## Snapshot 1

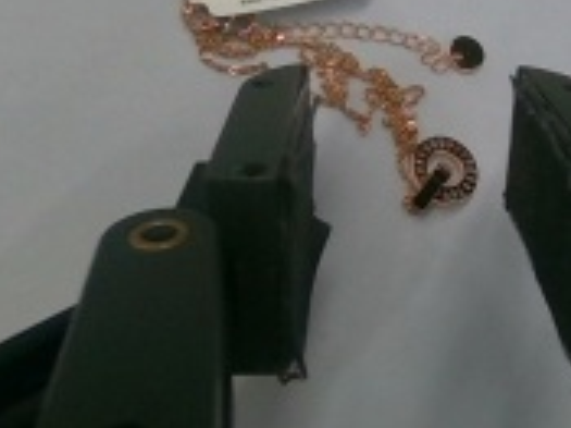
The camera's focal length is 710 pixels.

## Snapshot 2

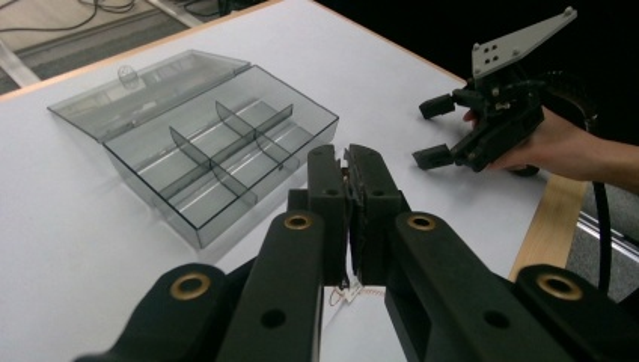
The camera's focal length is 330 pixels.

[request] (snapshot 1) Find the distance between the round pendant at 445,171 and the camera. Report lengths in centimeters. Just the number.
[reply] 12.5
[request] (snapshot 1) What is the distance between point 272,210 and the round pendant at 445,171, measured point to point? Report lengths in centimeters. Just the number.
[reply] 5.7
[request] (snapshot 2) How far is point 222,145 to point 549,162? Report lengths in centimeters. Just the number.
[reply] 33.8
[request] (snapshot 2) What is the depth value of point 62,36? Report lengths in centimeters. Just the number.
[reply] 144.9
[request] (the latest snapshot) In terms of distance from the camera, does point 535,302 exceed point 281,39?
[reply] No
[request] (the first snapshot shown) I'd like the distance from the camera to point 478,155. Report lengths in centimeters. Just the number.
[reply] 12.8
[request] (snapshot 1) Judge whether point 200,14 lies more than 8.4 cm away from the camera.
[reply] Yes
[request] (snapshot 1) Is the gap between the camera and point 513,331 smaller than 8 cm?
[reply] No
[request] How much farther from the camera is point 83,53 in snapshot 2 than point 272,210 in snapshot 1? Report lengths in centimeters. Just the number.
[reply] 132.8
